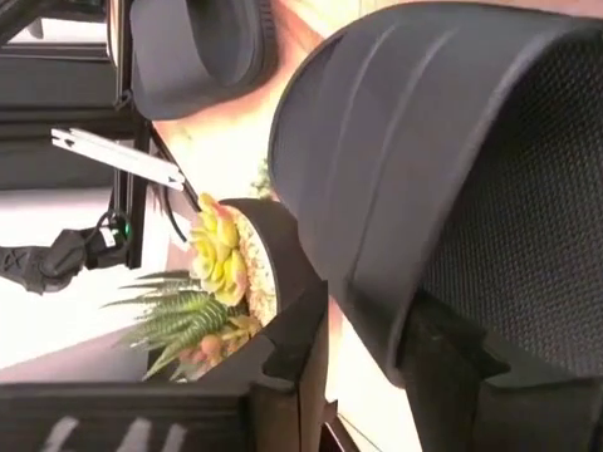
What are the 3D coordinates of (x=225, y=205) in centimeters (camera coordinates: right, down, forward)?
(-4.8, -1.3, 26.3)

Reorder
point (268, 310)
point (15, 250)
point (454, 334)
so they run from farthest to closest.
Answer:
point (15, 250)
point (268, 310)
point (454, 334)

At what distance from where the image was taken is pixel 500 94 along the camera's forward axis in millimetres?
71

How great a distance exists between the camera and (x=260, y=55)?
0.279m

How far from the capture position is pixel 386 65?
0.100m

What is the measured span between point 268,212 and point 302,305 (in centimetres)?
18.0

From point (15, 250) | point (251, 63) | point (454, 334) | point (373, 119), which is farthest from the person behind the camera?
point (15, 250)

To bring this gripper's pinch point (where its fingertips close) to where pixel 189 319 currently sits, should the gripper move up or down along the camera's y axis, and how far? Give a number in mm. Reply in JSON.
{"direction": "down", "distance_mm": 40}

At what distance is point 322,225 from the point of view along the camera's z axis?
0.128 m

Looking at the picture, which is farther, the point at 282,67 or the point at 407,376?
the point at 282,67

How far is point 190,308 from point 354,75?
0.651 feet

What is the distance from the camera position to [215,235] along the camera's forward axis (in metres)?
0.249

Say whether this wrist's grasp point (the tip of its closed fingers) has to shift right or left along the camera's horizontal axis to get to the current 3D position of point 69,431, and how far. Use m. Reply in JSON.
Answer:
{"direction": "left", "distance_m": 0.037}

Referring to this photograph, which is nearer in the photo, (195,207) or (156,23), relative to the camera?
(156,23)

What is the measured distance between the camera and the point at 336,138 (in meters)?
0.122

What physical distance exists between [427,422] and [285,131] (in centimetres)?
12.3

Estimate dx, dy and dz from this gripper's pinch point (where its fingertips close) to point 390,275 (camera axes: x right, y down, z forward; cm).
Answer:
(0.3, -0.8, -1.5)

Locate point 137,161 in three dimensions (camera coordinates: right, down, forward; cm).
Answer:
(-19.0, -7.5, 48.4)

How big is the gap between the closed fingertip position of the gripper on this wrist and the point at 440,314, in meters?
0.030

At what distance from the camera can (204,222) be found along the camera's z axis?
252mm

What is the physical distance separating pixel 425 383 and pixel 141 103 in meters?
0.417

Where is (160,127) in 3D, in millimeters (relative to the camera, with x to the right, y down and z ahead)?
(-173, -121, 509)

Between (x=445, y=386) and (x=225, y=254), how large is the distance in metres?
0.194

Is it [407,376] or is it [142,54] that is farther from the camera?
[142,54]

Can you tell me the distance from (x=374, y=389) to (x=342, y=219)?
0.167m

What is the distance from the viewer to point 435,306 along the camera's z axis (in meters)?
0.084

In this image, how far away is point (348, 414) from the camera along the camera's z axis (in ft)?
0.869
